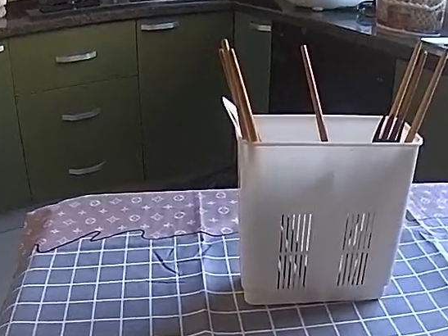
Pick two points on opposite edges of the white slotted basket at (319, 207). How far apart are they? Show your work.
Physical size ≈ 13.8 cm
Opposite edges: (239, 203), (403, 218)
Apparent size = √((403 - 239)² + (218 - 203)²) = 165 px
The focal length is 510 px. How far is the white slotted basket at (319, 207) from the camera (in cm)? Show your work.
Distance = focal length · physical size / apparent size = 510 · 13.8 / 165 = 42.7 cm
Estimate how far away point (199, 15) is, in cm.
182.6
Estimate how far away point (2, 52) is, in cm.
152.3
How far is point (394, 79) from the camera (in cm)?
123.9
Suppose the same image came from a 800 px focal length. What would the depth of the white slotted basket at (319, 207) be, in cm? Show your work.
Distance = focal length · physical size / apparent size = 800 · 13.8 / 165 = 66.9 cm
